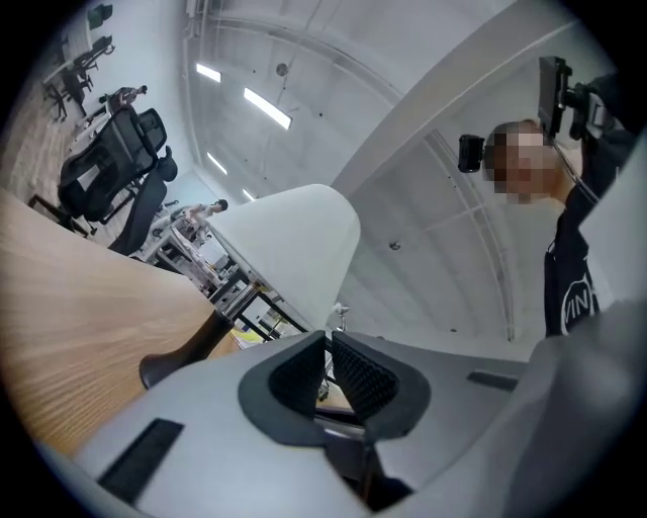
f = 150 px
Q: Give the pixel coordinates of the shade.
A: (x=294, y=249)
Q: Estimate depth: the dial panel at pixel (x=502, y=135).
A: I'd need a view that shows the dial panel, and this one doesn't.
